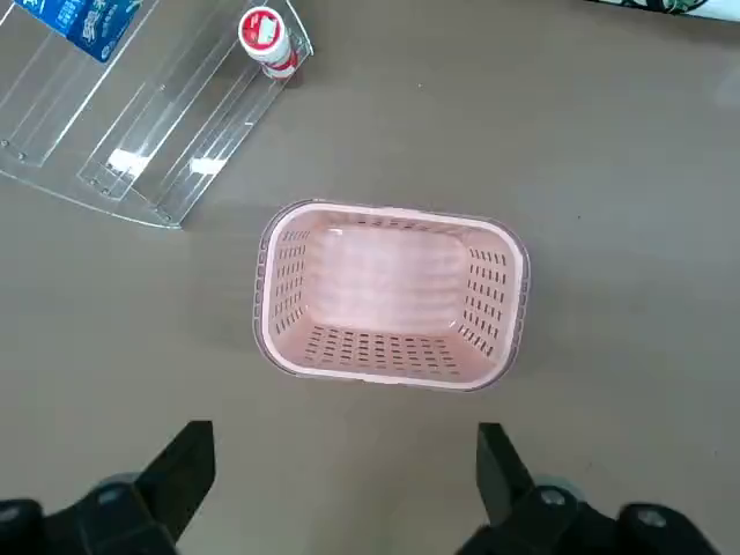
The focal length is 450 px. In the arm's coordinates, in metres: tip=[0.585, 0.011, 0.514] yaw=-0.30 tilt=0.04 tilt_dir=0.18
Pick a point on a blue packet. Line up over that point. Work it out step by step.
Blue packet: pixel (94, 23)
Spot straight below the gripper: (358, 281)
Error right in the picture: about -0.230 m
Error up in the picture: about 0.256 m
Picture right, in the arm's axes = (cos(yaw), sin(yaw)) = (cos(-0.30), sin(-0.30)) = (0.955, -0.296)
Picture up, in the arm's axes = (-sin(yaw), cos(yaw)) = (0.296, 0.955)
Move = error right * picture right + error up * picture up = -0.230 * (0.955, -0.296) + 0.256 * (0.296, 0.955) = (-0.144, 0.313) m
New position = tip + move = (0.585, 0.011) + (-0.144, 0.313) = (0.441, 0.324) m
Distance to move = sqrt((-0.144)^2 + 0.313^2) = 0.345 m
Lined up to begin with (within 0.02 m)? 0.345 >= 0.02, so no
